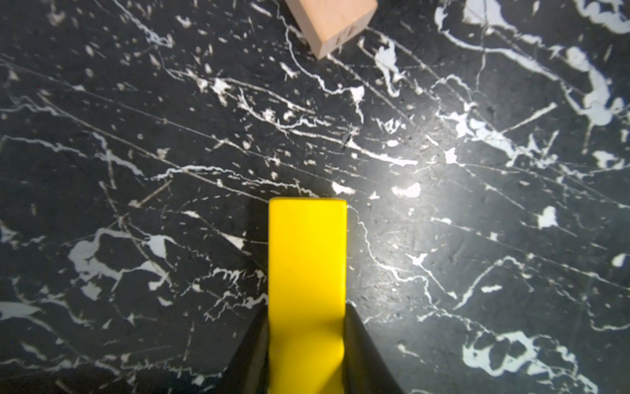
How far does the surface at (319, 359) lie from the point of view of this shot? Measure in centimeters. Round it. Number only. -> 8
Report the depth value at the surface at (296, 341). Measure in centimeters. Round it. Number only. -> 8
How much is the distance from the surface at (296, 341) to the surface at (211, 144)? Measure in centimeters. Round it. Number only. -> 8
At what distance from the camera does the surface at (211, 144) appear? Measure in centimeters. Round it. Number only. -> 9
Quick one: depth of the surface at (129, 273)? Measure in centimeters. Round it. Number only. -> 10
